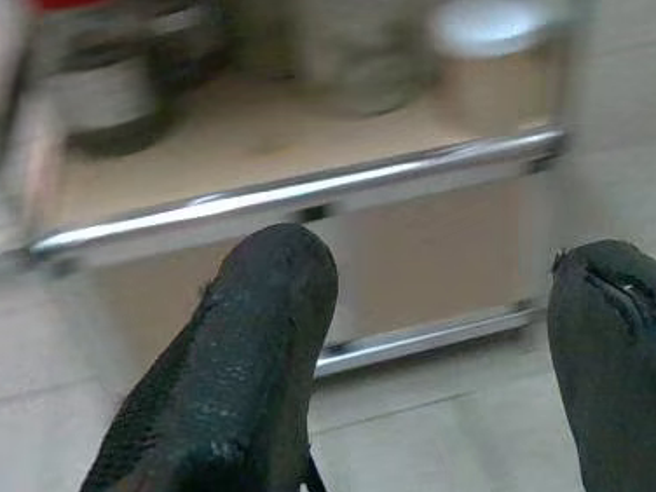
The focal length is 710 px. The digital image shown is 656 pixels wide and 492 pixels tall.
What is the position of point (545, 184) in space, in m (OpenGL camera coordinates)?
(0.262, 0.074, -0.826)

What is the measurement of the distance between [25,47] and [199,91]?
209mm

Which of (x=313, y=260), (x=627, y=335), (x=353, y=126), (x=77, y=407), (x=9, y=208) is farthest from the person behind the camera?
(x=77, y=407)

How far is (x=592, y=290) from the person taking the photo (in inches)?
3.14

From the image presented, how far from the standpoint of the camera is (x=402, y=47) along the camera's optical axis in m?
0.818

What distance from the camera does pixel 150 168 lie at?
2.721 feet

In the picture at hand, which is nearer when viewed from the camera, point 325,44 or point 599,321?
point 599,321

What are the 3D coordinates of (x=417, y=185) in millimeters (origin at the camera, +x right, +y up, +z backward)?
(103, 68, -791)

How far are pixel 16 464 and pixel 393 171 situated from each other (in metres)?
0.652

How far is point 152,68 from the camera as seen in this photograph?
85.1 cm

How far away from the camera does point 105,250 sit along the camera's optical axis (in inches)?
30.18

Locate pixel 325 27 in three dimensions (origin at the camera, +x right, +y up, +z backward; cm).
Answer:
(-0.2, 25.3, -80.5)

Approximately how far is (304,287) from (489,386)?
3.116 feet

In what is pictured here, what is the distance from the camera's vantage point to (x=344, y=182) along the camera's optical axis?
0.775 m

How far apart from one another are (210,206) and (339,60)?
231mm

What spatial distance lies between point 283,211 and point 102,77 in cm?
25.6

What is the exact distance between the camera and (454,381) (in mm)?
1000

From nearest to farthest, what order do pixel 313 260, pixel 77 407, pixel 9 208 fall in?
1. pixel 313 260
2. pixel 9 208
3. pixel 77 407

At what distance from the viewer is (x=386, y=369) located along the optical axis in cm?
103.2

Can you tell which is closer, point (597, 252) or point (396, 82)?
point (597, 252)

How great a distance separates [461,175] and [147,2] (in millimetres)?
431

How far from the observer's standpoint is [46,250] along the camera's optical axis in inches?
29.53
